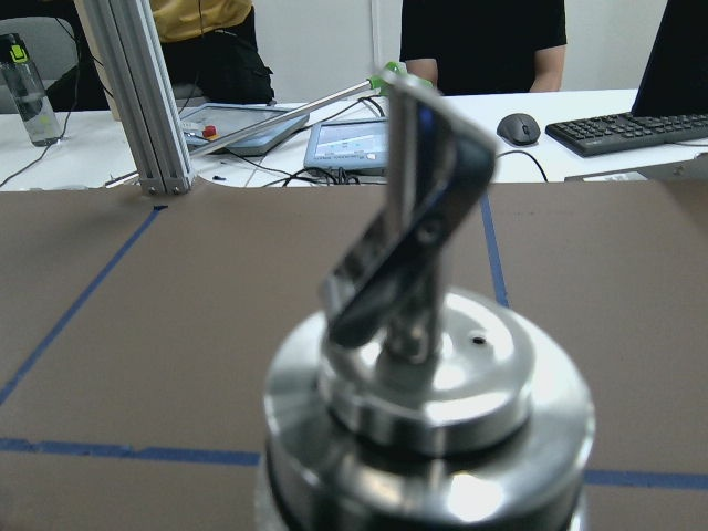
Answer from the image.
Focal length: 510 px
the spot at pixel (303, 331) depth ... 19.5 centimeters
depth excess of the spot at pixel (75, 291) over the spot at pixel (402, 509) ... 36.6 centimeters
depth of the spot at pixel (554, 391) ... 16.7 centimeters
